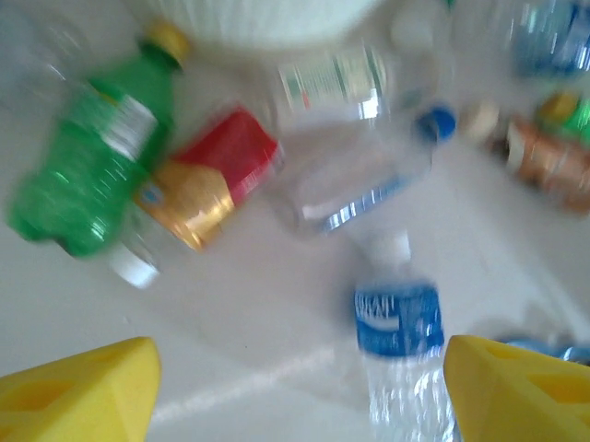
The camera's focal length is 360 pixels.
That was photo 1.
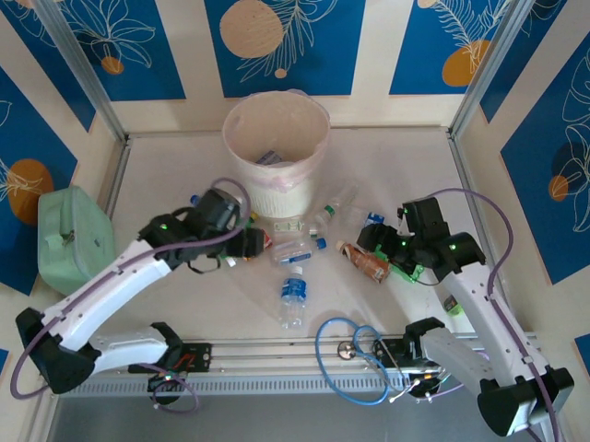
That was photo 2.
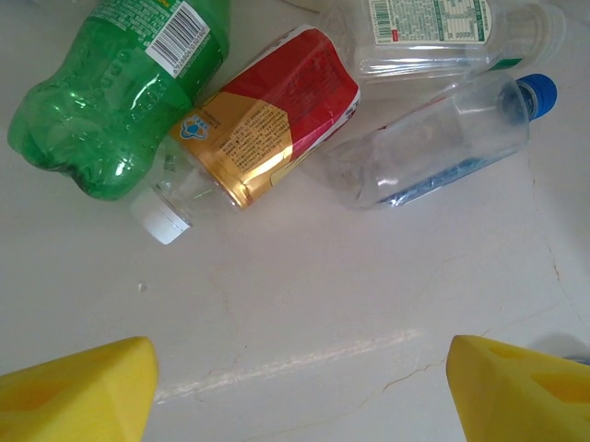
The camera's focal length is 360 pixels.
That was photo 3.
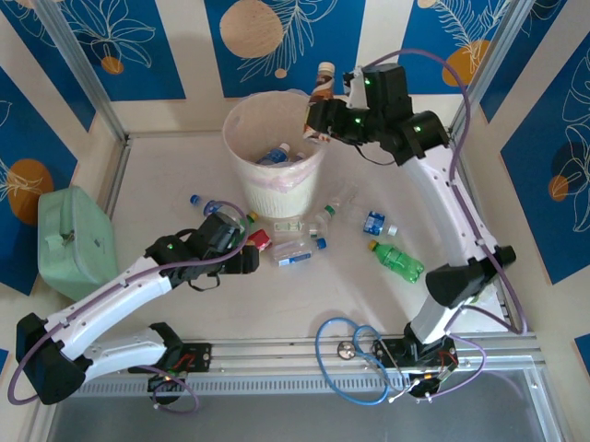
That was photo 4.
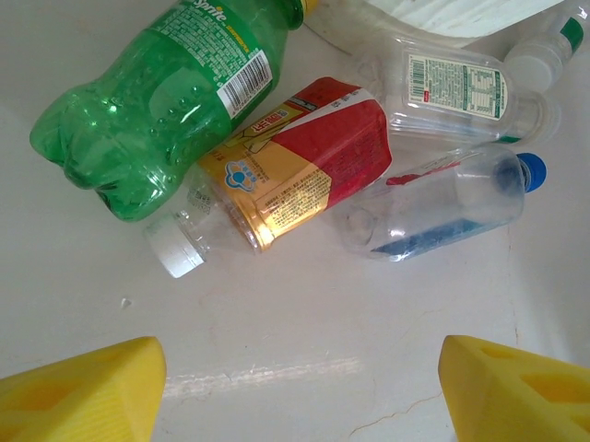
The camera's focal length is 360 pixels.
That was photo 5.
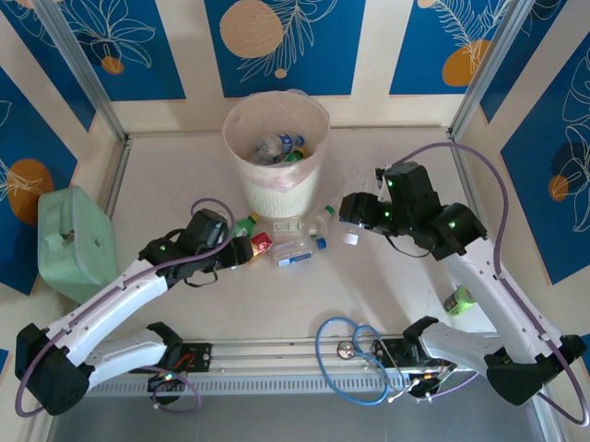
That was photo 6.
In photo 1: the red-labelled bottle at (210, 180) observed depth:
0.22 metres
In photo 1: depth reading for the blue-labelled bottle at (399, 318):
0.25 metres
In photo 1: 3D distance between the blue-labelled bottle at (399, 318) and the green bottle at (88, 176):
0.22 metres
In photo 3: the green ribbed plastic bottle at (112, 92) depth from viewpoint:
0.16 metres
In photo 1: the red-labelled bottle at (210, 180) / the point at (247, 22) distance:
0.10 metres
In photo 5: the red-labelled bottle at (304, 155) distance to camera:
0.17 metres
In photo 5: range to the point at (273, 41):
0.18 metres
